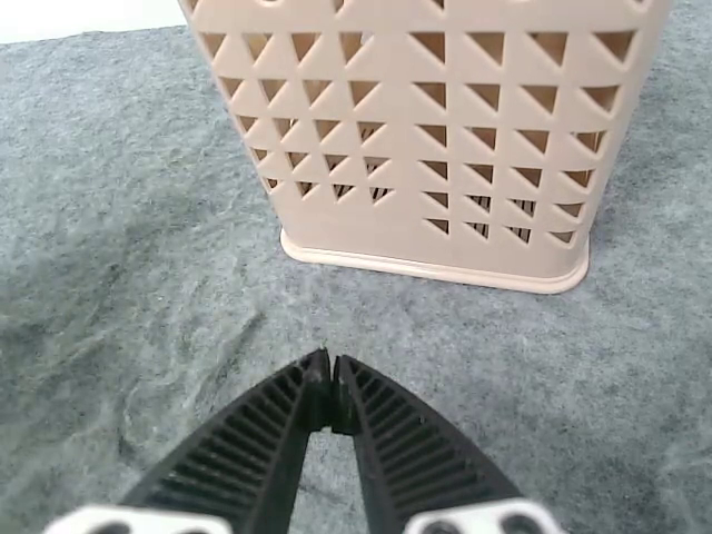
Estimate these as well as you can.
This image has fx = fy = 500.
[request] i need the depth for the beige basket at (445, 146)
Give it in cm.
[reply] 16.5 centimeters
[request] Depth difference? point (205, 303) vs. point (510, 77). Give it in cm.
[reply] 8.9 centimeters
[request] Estimate how far from the lens point (695, 108) is. Give it in cm.
[reply] 26.2 centimeters
[request] Point (43, 273) — depth, in cm?
[reply] 25.0 centimeters
